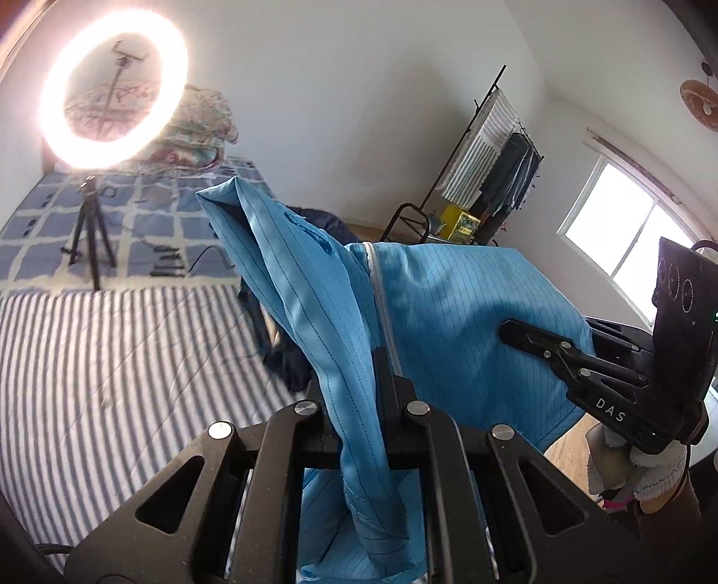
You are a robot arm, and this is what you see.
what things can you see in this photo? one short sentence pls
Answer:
there's a blue cloth held by black grippers, a bed with striped and checked bedding, a lit ring light on a tripod, a clothes rack and a window.
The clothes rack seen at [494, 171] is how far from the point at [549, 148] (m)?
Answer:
About 1.41 m.
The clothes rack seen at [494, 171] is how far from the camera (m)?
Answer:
The clothes rack seen at [494, 171] sits about 2.03 m away.
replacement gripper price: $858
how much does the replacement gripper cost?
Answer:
$858
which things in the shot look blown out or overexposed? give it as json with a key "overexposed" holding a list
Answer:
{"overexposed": ["ring light", "window"]}
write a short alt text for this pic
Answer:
black grippers holding up blue fabric in a bedroom
